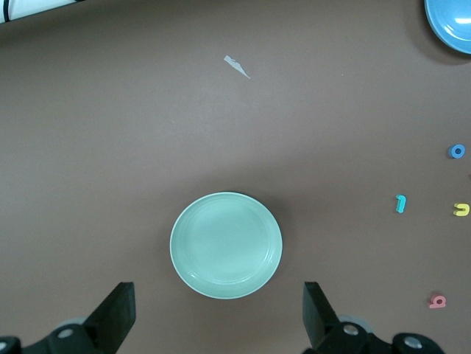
The fingertips would come level with the green plate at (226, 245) after a forward move of 354 millimetres.
